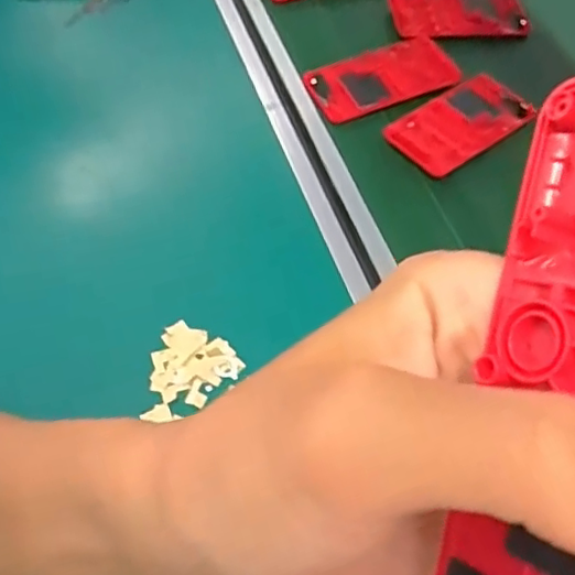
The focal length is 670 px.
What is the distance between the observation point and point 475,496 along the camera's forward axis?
10.6cm

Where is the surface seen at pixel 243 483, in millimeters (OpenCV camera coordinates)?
(-8, 38, 130)

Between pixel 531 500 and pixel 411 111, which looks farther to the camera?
pixel 411 111

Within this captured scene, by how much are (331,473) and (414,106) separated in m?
0.49

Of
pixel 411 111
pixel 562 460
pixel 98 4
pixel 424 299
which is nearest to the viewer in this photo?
pixel 562 460

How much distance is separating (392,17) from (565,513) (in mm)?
585

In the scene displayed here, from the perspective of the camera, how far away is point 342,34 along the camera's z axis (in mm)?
655

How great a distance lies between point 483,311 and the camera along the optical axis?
147mm

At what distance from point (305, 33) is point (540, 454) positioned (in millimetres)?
624

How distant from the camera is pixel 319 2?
25.58 inches

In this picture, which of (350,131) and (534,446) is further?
(350,131)

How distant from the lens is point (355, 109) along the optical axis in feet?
1.83

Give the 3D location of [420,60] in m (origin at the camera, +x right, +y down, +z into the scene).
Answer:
(0.116, -0.200, 0.593)

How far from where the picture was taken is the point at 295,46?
26.17 inches

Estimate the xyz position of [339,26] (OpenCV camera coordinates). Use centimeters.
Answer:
(5.1, -25.2, 65.3)

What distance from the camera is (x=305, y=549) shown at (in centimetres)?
13.0

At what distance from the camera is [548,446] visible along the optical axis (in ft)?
0.33

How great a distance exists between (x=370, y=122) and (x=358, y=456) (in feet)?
1.56

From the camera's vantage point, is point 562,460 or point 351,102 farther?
point 351,102

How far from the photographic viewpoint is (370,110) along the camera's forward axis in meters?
0.56

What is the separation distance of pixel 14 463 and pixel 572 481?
0.18m

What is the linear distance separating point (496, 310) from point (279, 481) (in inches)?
2.37

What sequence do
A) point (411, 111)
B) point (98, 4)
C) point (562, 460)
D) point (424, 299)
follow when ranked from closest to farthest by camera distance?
point (562, 460) → point (424, 299) → point (411, 111) → point (98, 4)
